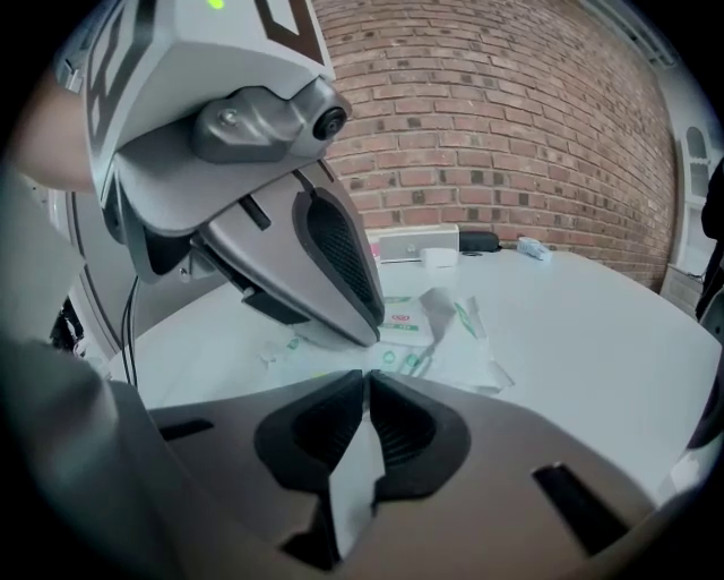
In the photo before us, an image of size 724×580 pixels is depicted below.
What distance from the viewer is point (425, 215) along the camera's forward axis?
491mm

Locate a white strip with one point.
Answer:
(351,482)

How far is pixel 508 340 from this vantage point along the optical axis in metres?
0.14

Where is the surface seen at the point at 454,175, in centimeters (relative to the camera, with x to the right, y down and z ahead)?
(26.2, -34.1, 42.7)

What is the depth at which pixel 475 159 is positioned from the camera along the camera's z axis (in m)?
0.39

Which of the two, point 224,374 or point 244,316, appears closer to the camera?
point 224,374

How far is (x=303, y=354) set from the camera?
0.356 ft

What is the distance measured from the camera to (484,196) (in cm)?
43.5

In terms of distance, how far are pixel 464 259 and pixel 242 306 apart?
503 mm

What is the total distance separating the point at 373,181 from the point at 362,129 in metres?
0.17

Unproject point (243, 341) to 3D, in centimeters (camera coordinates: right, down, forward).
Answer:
(-15.9, 6.9, 18.8)

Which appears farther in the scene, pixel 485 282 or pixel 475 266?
pixel 475 266

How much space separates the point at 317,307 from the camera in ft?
0.27

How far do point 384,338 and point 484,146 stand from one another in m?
0.64

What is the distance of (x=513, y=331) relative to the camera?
0.15 metres

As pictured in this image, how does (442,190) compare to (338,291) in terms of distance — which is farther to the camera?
(442,190)

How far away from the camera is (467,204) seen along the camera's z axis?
45.5cm

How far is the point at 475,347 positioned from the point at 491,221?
55.1 cm
